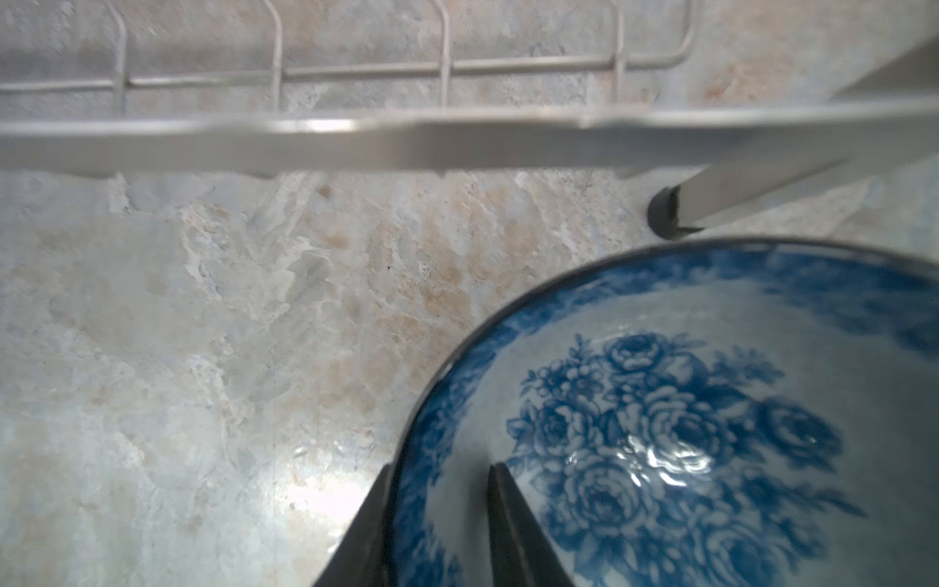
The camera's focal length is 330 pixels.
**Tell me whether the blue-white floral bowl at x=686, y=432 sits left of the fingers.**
Nope

